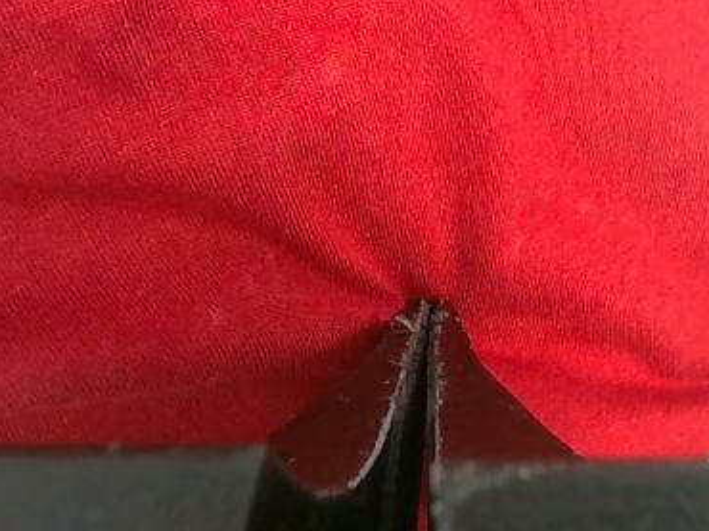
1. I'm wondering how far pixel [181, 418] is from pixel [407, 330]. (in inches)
About 1.7 in, straight-line.
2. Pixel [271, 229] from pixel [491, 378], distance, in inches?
Approximately 1.8 in.
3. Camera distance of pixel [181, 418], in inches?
5.4 in, roughly.
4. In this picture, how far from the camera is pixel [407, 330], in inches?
It's about 5.1 in away.
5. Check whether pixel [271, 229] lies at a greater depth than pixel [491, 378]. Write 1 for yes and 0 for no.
1
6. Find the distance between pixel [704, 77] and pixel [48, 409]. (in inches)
Somewhere around 5.4 in.
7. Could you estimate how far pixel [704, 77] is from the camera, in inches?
It's roughly 5.7 in from the lens.
